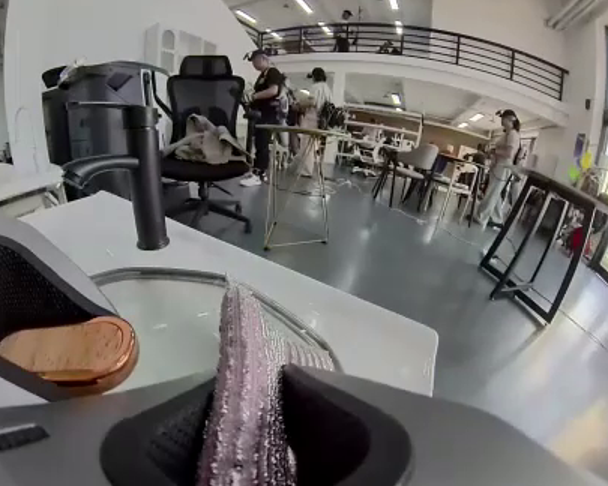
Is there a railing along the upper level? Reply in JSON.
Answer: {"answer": "yes"}
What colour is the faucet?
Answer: Black
Which is closer to the camera if you compare the spot at (66, 353) and point (230, 137)?
Answer: the spot at (66, 353)
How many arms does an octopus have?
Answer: Eight
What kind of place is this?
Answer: A large open indoor workspace
